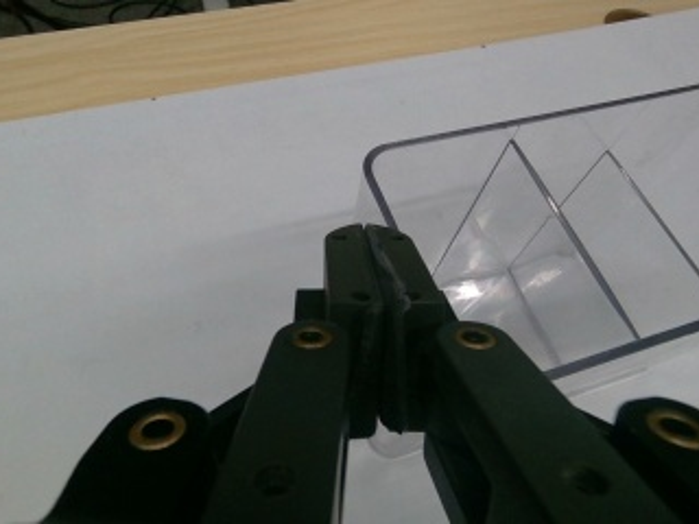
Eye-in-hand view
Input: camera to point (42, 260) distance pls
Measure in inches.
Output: Estimated at 8.0 in.
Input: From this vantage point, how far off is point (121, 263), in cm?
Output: Approximately 20.5 cm.
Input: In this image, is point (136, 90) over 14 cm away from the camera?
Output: Yes.
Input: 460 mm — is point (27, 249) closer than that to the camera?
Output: Yes.
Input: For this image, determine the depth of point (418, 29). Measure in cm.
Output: Approximately 32.0 cm.
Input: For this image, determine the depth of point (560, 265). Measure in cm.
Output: I'd estimate 22.6 cm.
